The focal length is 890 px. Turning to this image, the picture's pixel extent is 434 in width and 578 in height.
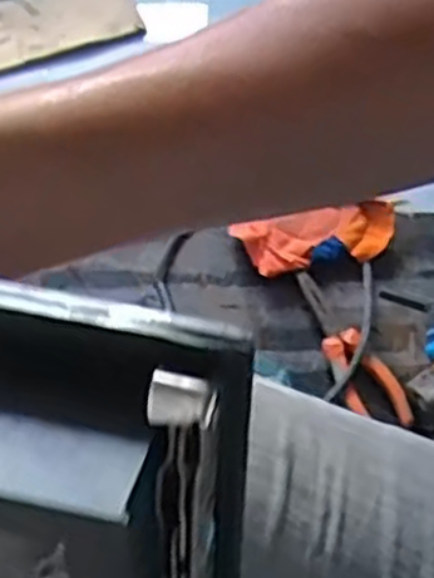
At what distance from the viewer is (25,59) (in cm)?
103.9

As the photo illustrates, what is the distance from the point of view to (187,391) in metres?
0.23

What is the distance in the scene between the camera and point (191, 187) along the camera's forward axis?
11.80 inches

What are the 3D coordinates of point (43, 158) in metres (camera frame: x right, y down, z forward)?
(-0.054, -0.041, 0.281)

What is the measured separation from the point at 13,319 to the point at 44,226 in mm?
52

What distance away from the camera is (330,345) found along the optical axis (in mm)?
834

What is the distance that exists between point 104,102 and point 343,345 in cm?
57.9

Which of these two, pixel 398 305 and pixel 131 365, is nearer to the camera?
pixel 131 365

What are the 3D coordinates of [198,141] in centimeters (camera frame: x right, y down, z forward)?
(-0.6, -4.9, 29.2)

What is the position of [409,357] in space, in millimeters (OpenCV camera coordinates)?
(183, 65, 837)

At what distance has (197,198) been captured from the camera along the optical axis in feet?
0.99

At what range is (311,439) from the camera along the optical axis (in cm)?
41.4

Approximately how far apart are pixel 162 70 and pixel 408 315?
0.62 m

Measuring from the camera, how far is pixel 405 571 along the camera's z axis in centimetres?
39.1

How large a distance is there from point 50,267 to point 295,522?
17.0 centimetres

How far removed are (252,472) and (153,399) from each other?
180mm

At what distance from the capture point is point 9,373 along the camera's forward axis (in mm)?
259

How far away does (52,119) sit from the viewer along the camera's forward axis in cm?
27.8
